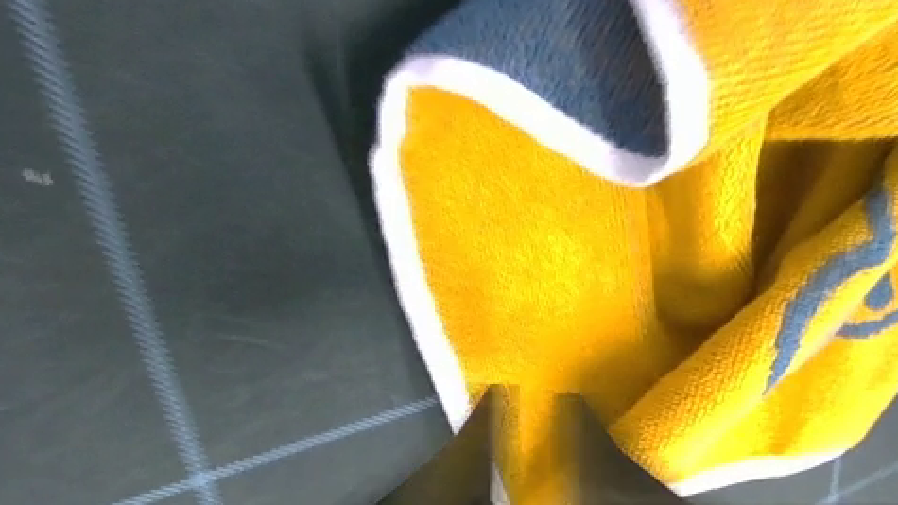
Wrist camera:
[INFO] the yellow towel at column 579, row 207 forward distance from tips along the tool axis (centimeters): 5.7
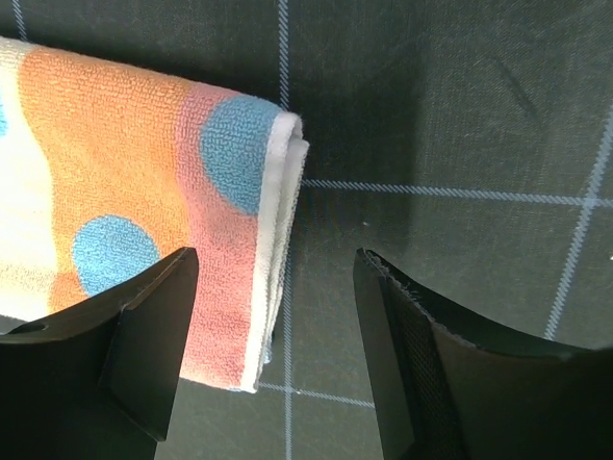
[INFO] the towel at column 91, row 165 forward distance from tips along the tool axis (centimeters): 2.8
